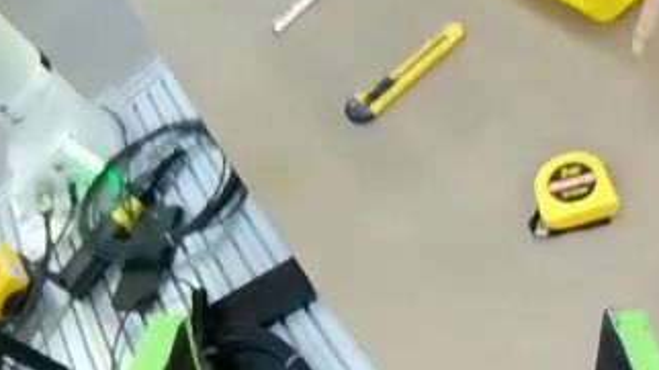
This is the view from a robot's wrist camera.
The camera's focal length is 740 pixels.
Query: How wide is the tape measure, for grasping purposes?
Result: 2.6 in.
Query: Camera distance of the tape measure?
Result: 22.0 in.
